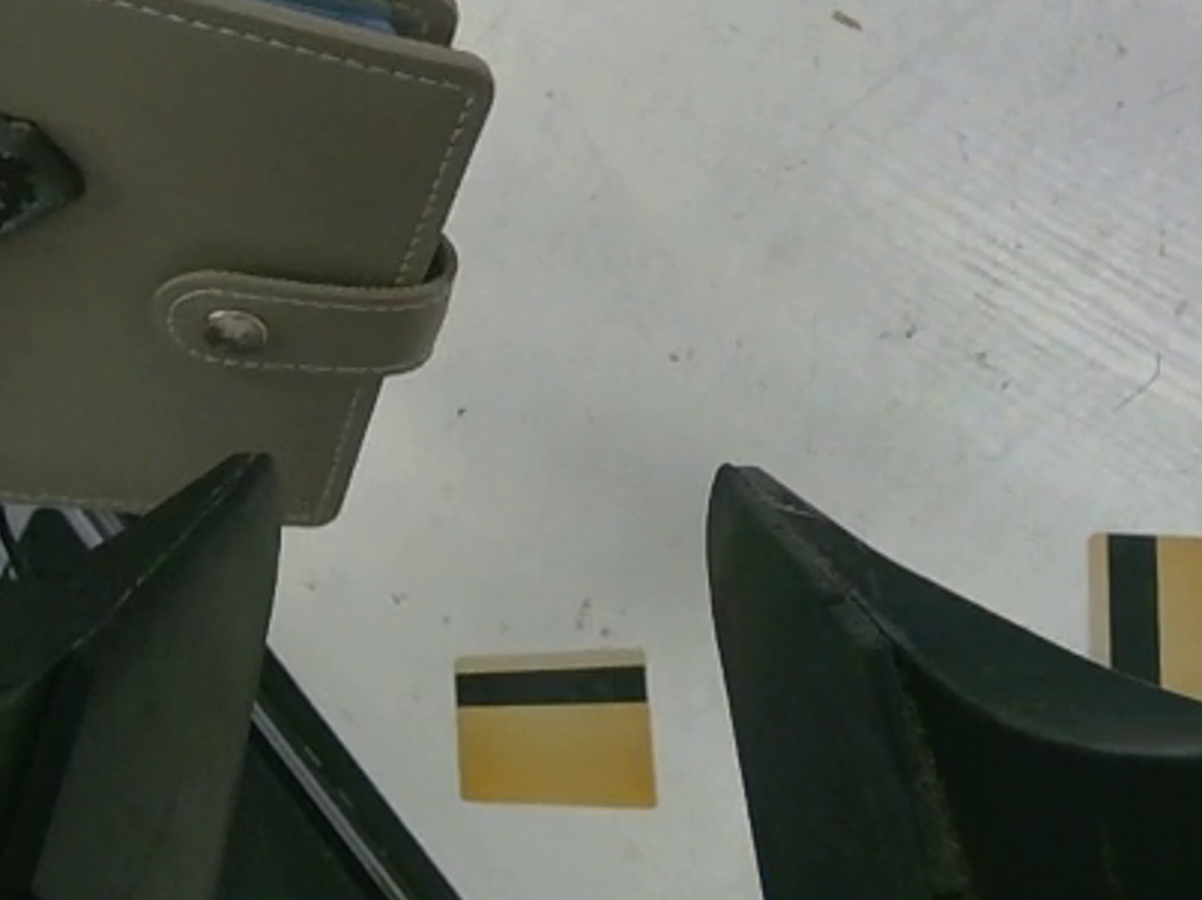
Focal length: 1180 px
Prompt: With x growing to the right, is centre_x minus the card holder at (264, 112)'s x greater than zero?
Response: Yes.

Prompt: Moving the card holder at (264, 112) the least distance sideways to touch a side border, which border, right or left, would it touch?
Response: Left.

